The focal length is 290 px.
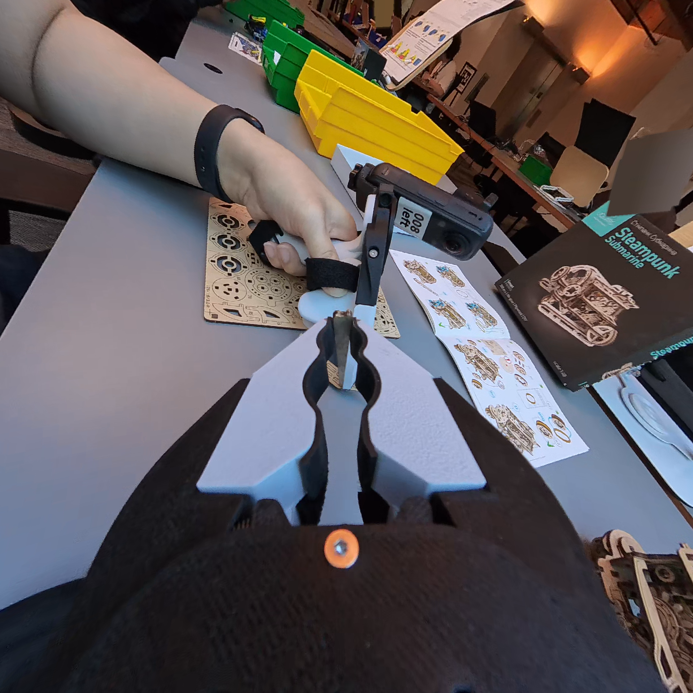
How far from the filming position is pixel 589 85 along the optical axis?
15.457 ft

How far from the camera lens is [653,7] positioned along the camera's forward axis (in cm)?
402.0

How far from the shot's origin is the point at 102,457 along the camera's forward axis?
5.61 inches

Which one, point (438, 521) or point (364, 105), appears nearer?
point (438, 521)

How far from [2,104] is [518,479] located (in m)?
2.29

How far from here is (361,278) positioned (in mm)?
207

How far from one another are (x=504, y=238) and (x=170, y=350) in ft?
2.52

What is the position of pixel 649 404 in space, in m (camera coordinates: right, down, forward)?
(0.452, 0.086, 0.434)

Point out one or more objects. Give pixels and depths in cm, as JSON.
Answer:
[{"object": "part-built wooden model", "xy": [645, 600], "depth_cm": 16.9}, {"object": "instruction booklet", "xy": [495, 375], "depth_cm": 32.2}, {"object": "dark kit box", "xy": [600, 296], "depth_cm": 35.8}]

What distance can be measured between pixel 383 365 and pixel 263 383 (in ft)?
0.13

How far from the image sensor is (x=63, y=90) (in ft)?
0.79

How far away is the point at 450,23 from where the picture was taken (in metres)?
0.97

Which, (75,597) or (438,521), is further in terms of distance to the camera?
(75,597)

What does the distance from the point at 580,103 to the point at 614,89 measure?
1.801 ft

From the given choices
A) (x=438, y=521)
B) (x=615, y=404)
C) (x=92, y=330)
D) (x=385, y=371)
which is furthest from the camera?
(x=615, y=404)

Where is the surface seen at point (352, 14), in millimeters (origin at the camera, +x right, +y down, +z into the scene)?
(85, -5020, 4398)

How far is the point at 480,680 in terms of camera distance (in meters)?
0.04

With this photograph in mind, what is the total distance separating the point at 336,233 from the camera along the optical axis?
241mm
